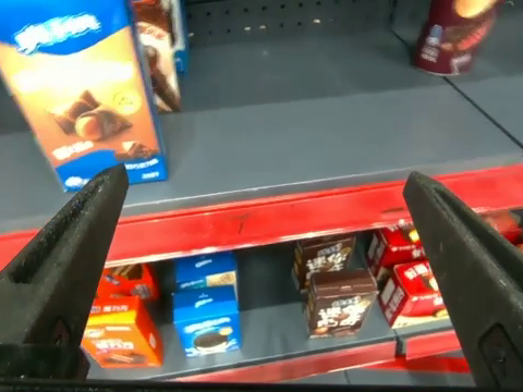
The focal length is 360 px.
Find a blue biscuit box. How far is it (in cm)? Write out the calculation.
Pixel: (207, 315)
Edge pixels: (175, 325), (239, 316)
Size in pixels = sqrt((239 - 175)^2 + (325 - 316)^2) = 65 px
Actual size: about 8.5 cm
Distance = focal length * actual size / size in pixels = 360 * 8.5 / 65 = 47.1 cm
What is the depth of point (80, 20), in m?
0.19
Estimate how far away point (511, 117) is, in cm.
33.5
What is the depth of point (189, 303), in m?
0.47
